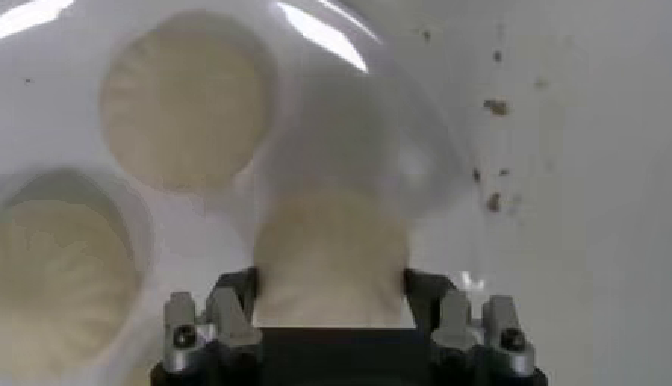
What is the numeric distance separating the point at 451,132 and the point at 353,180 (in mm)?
73

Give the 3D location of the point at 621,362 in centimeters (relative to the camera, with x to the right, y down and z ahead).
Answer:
(18.2, 10.8, 33.3)

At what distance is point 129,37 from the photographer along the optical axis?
0.819ft

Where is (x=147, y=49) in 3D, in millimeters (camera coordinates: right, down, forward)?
(-100, -76, 253)

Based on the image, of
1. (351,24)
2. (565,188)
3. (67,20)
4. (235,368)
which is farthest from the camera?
(565,188)

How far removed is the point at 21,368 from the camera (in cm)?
23.3

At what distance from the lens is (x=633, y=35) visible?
1.077ft

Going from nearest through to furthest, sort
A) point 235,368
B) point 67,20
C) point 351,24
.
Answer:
point 235,368 < point 67,20 < point 351,24

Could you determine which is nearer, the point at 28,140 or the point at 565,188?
the point at 28,140

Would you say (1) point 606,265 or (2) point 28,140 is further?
(1) point 606,265

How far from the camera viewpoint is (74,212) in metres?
0.25

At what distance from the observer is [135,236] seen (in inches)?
10.36

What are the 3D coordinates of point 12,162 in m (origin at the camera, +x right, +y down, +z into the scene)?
(-0.167, -0.015, 0.245)

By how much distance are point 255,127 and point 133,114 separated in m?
0.07

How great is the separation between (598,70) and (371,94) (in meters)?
0.16

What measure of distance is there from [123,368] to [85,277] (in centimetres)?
5.9

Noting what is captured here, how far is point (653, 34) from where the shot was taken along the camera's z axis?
331 millimetres

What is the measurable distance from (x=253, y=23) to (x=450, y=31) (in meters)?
0.12

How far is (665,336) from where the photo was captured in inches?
13.32

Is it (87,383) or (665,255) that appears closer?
(87,383)

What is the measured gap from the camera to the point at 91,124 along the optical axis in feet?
0.83

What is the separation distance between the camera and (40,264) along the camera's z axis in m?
0.23
